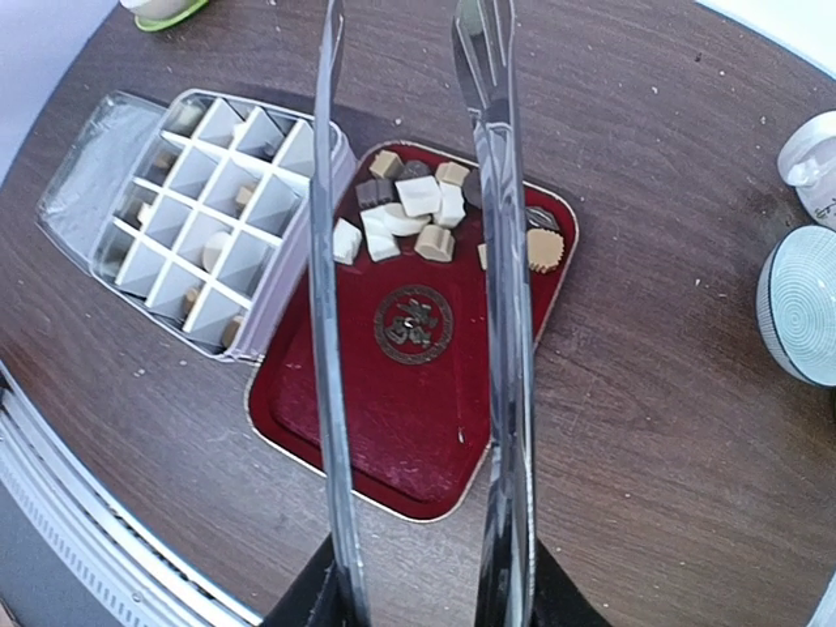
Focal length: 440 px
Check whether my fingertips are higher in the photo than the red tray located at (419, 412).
no

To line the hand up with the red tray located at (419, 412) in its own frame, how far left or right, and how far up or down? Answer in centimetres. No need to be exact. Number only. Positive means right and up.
-1, -9

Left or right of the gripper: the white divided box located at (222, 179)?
left

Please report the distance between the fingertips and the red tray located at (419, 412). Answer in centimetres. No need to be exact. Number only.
20

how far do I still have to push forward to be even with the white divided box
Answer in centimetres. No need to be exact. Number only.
26

